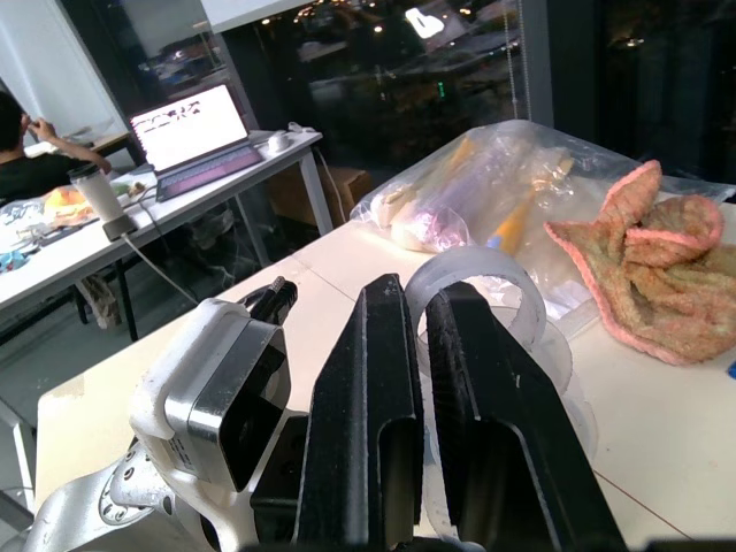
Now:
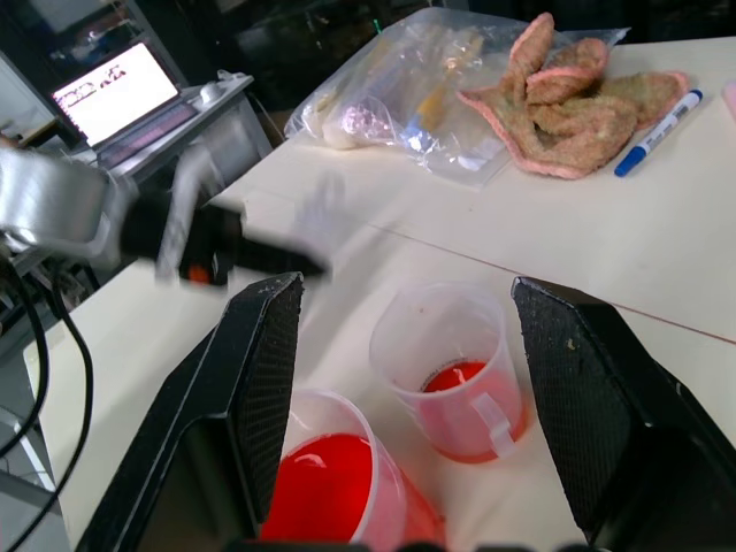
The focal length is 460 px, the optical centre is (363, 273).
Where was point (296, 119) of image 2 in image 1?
[364, 206]
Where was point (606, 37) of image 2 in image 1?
[713, 191]
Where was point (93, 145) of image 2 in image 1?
[157, 170]
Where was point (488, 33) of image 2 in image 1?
[580, 161]
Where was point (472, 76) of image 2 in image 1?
[559, 204]
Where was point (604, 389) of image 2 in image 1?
on the gripper
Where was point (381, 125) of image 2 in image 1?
[456, 240]
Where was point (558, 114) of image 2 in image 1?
[662, 282]
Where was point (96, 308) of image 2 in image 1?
[118, 372]
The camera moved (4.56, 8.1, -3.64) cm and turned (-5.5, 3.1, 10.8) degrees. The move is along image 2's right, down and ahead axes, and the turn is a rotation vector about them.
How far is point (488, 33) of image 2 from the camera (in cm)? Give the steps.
Same point in image 1: (580, 161)
Lens distortion: small
Corrected for the turn = (580, 161) rotated by (5.5, -3.1, -10.8) degrees = (528, 79)
Parallax in y = 79 - 33 = 46 px
Pixels from centre = 79 - 273 = -194 px
Depth = (focal length · move down - pixels from centre · move ahead) / parallax = (460 · 8.1 - (-194) · (-3.64)) / 46 = (3726 - 706.16) / 46 = 3019.84 / 46 = 65.6 cm
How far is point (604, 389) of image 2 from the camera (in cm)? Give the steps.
Same point in image 1: it moves with the camera, so can't triangulate
Estimated depth ≈ 6.4 cm
